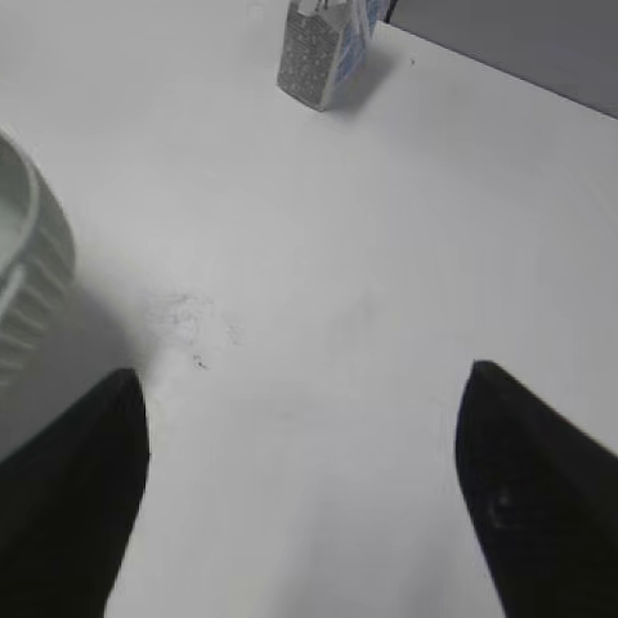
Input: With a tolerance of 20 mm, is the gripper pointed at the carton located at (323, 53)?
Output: no
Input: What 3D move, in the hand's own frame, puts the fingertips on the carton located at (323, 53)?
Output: right by 17 mm, up by 42 mm and forward by 317 mm
